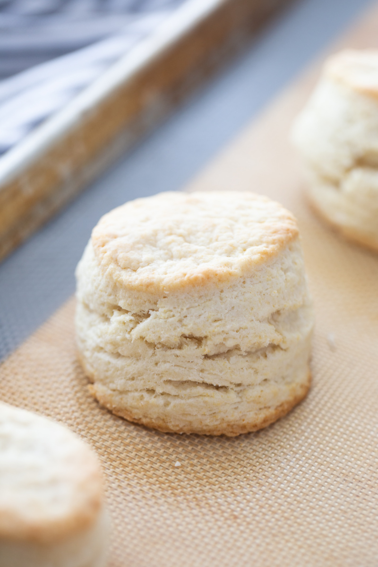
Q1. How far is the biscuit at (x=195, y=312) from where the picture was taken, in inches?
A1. 9.2

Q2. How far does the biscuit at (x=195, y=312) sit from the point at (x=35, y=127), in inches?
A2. 4.5

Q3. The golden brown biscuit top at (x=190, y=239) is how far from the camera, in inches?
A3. 9.7

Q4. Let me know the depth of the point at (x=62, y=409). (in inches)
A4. 10.0

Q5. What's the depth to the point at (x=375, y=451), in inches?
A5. 9.7

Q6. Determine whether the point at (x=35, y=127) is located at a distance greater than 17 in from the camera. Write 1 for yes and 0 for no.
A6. 0

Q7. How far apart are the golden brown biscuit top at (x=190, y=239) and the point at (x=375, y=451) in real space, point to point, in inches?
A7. 3.0

